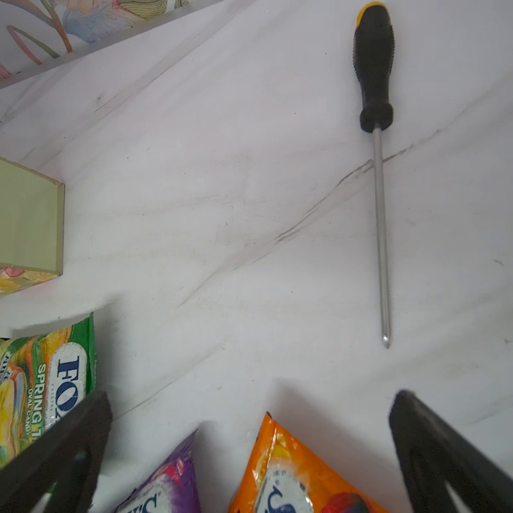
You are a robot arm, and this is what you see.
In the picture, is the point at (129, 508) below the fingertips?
yes
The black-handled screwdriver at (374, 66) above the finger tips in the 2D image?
yes
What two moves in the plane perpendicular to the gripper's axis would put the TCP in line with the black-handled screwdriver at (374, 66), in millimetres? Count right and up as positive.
100, 102
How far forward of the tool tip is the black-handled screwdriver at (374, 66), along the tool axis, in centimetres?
18.8
